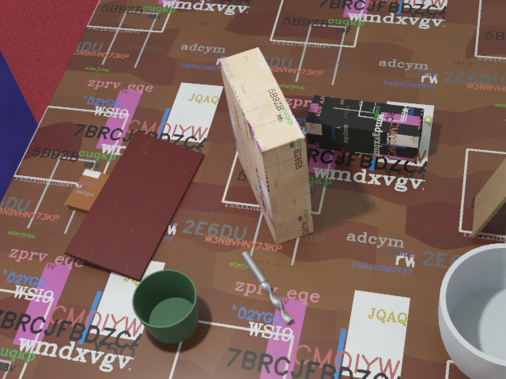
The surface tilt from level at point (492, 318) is 0 deg.
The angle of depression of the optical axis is 53 deg.
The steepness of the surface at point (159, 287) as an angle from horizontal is 83 deg.
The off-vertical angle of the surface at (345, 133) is 0 deg.
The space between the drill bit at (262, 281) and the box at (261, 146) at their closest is 2.7 cm.
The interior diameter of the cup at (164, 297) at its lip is 5.4 cm.
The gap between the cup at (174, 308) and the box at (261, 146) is 9.1 cm.
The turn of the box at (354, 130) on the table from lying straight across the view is 15 deg.
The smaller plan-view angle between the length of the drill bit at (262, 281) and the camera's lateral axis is 61 deg.
